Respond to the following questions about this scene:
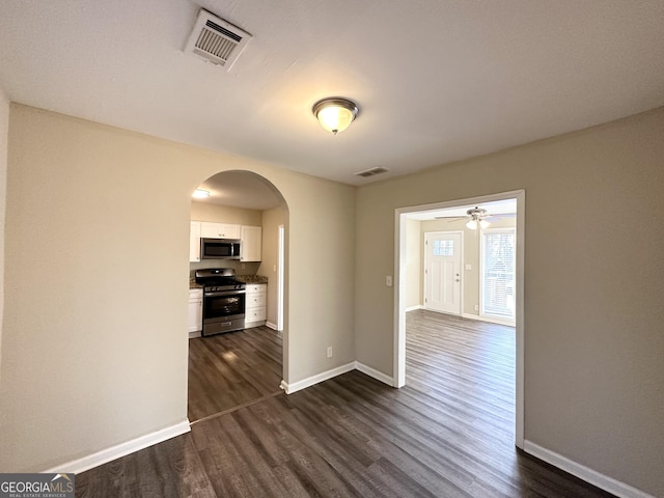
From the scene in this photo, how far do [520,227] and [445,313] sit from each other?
513 centimetres

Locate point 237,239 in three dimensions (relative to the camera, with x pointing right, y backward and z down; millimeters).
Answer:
(-1960, -5516, -204)

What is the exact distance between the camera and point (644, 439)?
5.51 feet

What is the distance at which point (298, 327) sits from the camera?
3068 mm

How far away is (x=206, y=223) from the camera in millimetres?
5109

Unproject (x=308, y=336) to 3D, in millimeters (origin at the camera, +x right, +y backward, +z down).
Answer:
(-277, -3174, 1042)

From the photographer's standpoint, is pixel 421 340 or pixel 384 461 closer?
pixel 384 461

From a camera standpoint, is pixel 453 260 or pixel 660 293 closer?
pixel 660 293

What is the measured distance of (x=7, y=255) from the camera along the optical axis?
5.48ft

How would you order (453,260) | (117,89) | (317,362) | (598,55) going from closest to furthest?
(598,55) → (117,89) → (317,362) → (453,260)

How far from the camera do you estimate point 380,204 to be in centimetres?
340

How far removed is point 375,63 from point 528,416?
2.77 meters

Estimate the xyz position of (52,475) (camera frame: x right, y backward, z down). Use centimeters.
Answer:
(-186, -178, 151)

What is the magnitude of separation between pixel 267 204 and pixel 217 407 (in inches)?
141

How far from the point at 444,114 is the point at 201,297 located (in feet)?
15.4

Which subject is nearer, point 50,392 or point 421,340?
point 50,392

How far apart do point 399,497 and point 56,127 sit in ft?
11.0

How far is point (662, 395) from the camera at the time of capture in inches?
64.1

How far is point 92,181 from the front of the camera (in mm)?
1938

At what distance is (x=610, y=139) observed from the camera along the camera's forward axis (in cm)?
181

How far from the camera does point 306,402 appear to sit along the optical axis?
9.21 ft

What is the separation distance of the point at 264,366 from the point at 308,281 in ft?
4.72

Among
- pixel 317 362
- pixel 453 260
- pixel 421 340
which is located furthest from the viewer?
pixel 453 260
